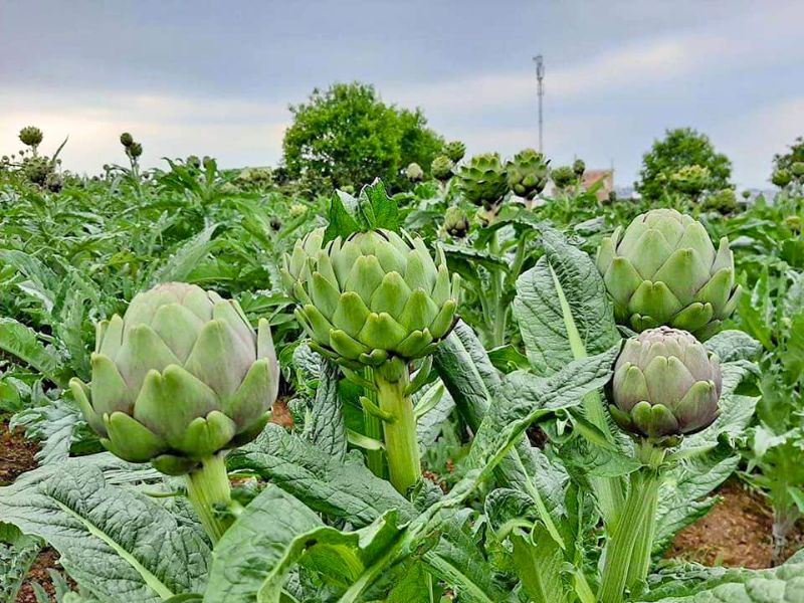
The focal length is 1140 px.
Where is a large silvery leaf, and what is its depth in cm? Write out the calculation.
Location: (320, 477)
Edge pixels: (243, 447), (412, 516)
Span in the image = sqrt((412 - 243)^2 + (516 - 447)^2) = 183 px
Physical span ≈ 11.0 cm
Depth = focal length * physical span / span in the image = 1140 * 11.0 / 183 = 68.5 cm
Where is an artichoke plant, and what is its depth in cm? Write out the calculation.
Location: (375, 324)
Edge pixels: (353, 233), (415, 482)
Span in the image = sqrt((415 - 353)^2 + (482 - 233)^2) = 257 px
Physical span ≈ 16.1 cm
Depth = focal length * physical span / span in the image = 1140 * 16.1 / 257 = 71.4 cm
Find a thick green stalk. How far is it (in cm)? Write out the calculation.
Location: (594, 415)
Edge pixels: (552, 266), (614, 522)
Span in the image = sqrt((614 - 552)^2 + (522 - 266)^2) = 263 px
Physical span ≈ 19.4 cm
Depth = focal length * physical span / span in the image = 1140 * 19.4 / 263 = 84.1 cm
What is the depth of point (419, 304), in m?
0.71
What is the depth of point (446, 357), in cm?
82.0
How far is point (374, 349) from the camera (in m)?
0.71
